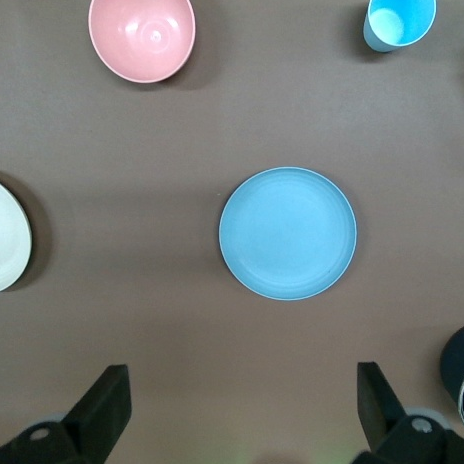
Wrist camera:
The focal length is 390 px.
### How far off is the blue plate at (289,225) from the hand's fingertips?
41.8 centimetres

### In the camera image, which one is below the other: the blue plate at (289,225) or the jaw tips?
the jaw tips

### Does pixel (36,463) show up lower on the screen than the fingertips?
yes

